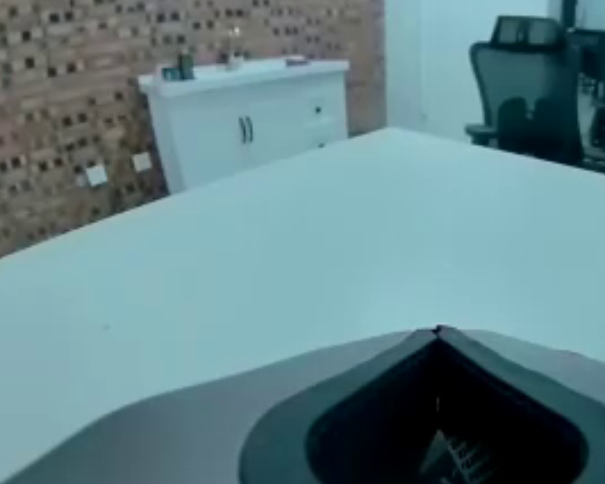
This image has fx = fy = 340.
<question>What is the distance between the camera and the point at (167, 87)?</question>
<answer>It's 52.6 in away.</answer>
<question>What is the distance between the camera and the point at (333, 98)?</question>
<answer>It's 69.4 in away.</answer>
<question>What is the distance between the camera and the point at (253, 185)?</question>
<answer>It's 17.5 in away.</answer>
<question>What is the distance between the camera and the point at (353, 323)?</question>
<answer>It's 9.3 in away.</answer>
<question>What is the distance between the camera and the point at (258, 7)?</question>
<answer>It's 69.1 in away.</answer>
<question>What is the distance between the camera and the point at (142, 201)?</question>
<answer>It's 74.4 in away.</answer>
